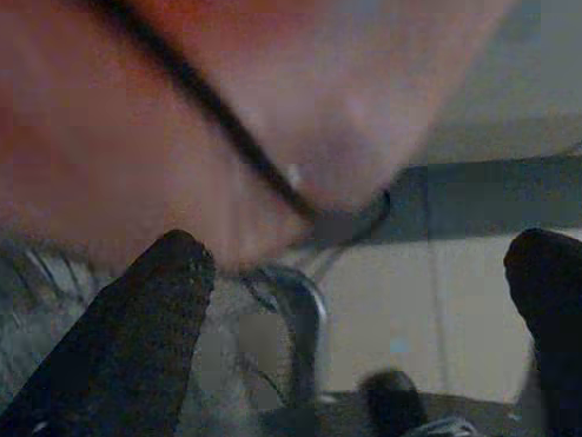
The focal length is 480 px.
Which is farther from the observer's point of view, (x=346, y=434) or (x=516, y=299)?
(x=346, y=434)

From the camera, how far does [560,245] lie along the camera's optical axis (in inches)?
3.35

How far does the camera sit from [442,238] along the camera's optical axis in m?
0.62

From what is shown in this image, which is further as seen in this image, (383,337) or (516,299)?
(383,337)

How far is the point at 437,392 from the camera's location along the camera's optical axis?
23.57 inches

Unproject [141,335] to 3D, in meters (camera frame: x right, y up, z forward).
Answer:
(-0.022, -0.017, 0.072)

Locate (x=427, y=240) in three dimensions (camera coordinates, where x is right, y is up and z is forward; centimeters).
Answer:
(18.2, -3.0, 62.6)

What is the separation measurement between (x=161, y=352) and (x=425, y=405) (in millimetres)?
595

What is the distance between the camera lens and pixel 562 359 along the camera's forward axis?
0.261ft

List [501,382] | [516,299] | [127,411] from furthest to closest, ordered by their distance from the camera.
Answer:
[501,382]
[516,299]
[127,411]

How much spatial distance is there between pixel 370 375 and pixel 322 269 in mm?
150

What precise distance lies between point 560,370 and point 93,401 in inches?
2.93

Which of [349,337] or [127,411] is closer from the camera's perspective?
[127,411]

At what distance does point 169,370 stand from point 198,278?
2.1 centimetres

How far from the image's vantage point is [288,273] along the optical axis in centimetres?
62.2

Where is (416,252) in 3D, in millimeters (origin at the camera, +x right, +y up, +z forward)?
(168, -46, 626)

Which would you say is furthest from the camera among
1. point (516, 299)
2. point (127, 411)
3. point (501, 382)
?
point (501, 382)

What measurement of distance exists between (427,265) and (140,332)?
0.59 meters

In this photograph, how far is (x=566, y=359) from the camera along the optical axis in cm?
7.9

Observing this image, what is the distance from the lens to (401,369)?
60.5 centimetres

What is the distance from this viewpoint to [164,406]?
0.08 metres

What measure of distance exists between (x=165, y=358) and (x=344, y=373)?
1.862 ft

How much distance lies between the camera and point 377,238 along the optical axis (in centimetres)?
63.2
